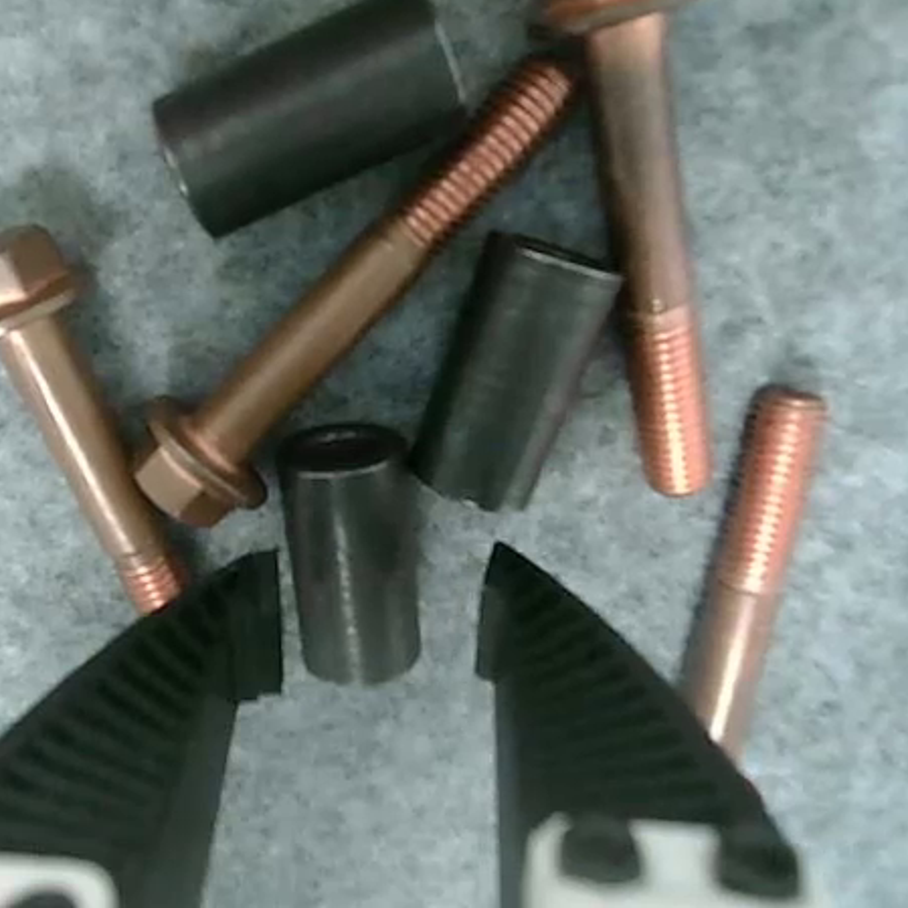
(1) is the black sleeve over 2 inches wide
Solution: No.
